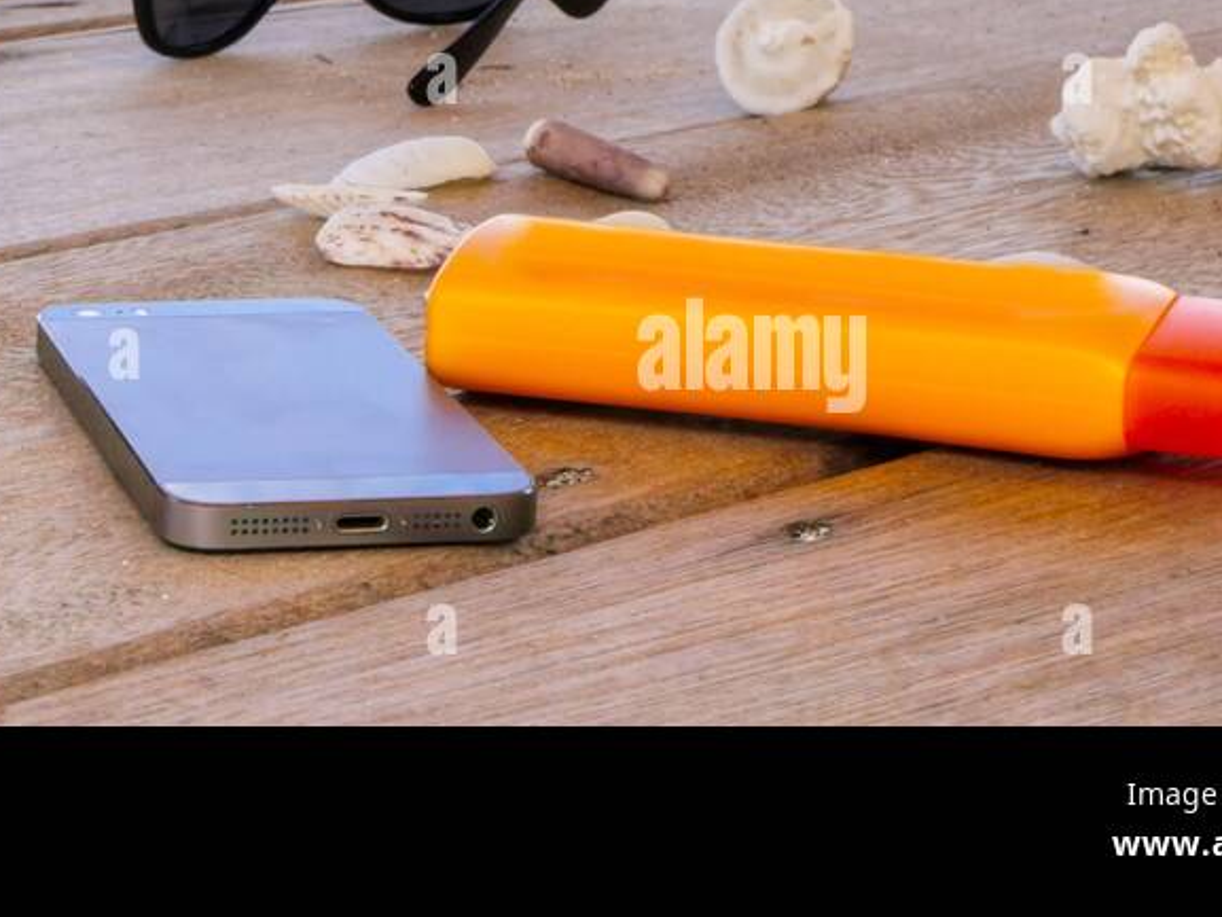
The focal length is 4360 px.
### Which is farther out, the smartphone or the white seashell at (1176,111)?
white seashell

